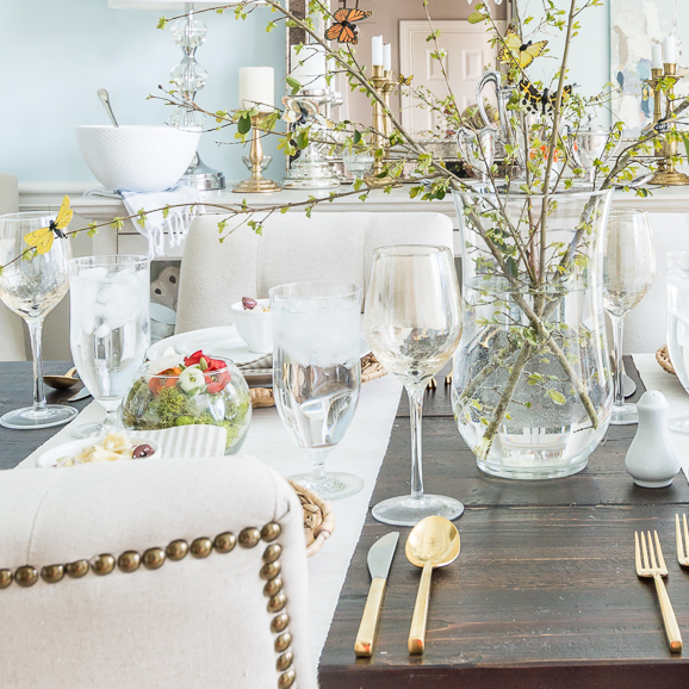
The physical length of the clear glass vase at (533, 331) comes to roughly 0.25 m.
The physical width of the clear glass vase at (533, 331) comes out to 0.12 m.
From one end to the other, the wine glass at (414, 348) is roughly 0.23 m.
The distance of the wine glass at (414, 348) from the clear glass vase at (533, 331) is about 0.10 m.
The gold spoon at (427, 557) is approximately 0.04 m in width.
